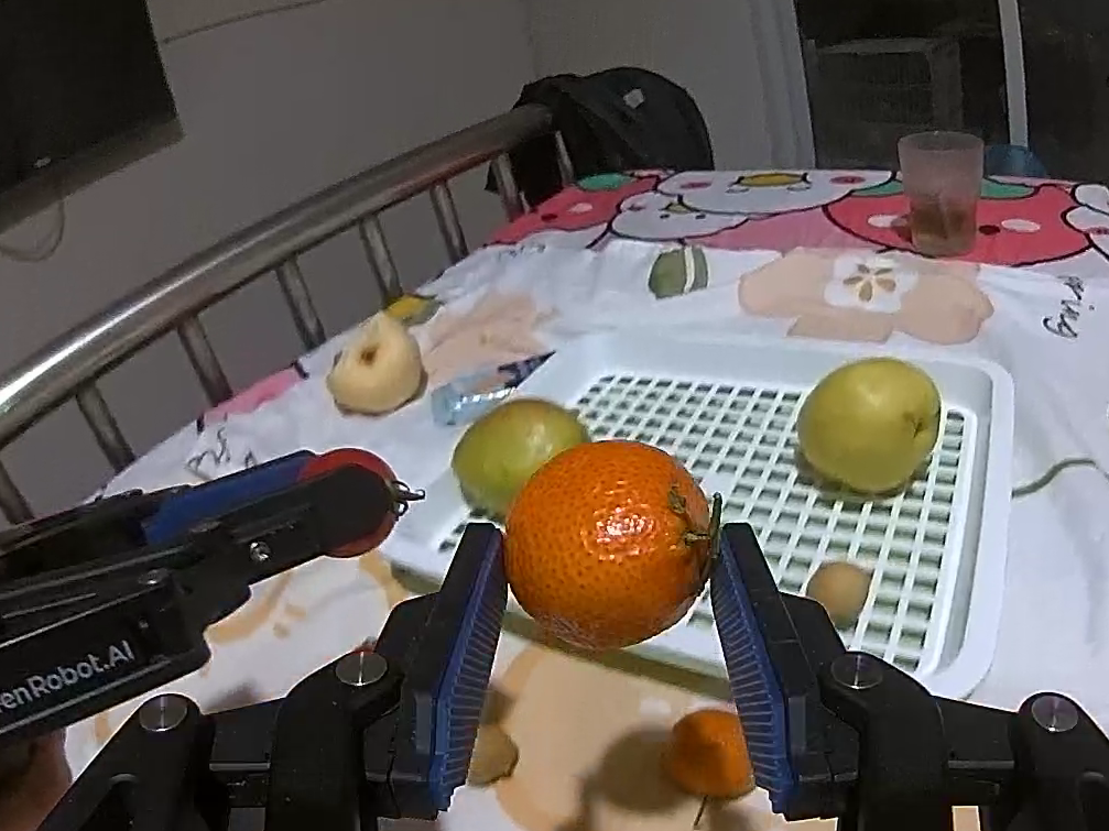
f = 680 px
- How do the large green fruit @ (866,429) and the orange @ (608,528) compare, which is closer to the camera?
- The orange
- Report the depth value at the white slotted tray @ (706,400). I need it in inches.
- 17.6in
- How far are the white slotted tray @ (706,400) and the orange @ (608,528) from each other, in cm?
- 34.8cm
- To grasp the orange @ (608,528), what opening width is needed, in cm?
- 3.5cm
